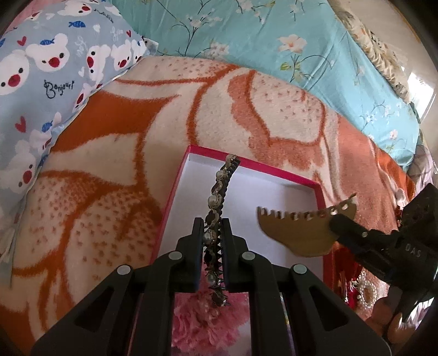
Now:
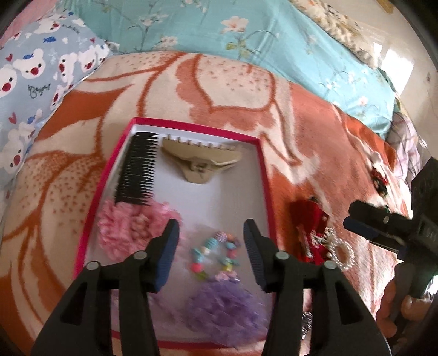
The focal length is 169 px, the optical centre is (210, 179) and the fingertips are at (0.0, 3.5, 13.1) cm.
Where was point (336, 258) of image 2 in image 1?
[363, 298]
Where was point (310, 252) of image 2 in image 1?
[347, 297]
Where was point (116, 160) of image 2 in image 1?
[171, 204]
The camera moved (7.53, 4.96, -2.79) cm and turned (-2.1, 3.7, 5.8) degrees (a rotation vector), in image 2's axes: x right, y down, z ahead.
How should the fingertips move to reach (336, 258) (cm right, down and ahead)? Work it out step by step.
In image 1: (363, 298)
Lens distortion: too large to triangulate
Depth by eye ~ 19.0 cm
Right of the camera ~ 19.9 cm
Down from the camera ~ 12.5 cm
From the fingertips = (right, down, depth) - fingertips = (19.9, 12.5, 19.0) - (0.0, 3.5, 13.1) = (19.9, 9.0, 5.9) cm
Between the fingers? no
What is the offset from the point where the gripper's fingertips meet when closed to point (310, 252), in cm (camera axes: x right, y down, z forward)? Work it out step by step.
In image 1: (347, 297)
Lens distortion: too large to triangulate
Depth by eye ~ 18.8 cm
Right of the camera ~ 13.8 cm
Down from the camera ~ 10.1 cm
From the fingertips = (right, down, depth) - fingertips = (13.8, 10.1, 18.8) - (0.0, 3.5, 13.1) = (13.8, 6.6, 5.7) cm
Between the fingers? no
